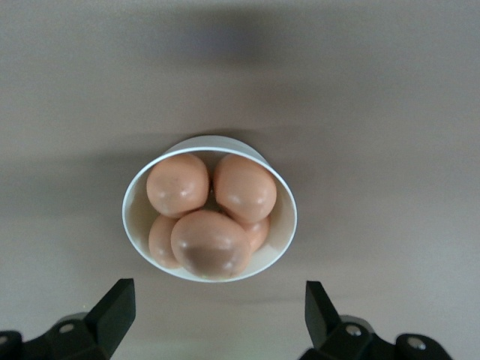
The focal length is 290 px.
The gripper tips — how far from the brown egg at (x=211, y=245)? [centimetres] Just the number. 2.4
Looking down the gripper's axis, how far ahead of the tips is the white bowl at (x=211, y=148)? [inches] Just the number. 0.7
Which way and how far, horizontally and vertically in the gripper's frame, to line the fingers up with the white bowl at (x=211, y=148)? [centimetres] 0.7 left and 7.8 up
